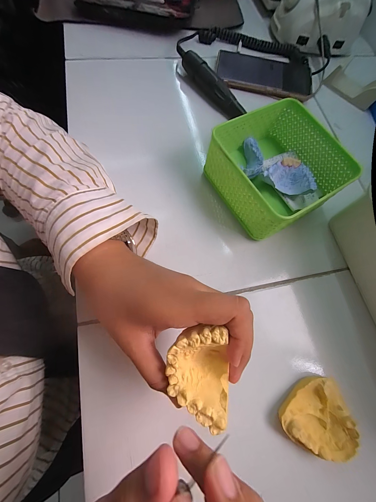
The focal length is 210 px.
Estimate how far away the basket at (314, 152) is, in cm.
25.8
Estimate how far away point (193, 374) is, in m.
0.13
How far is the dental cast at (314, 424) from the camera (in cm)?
19.3
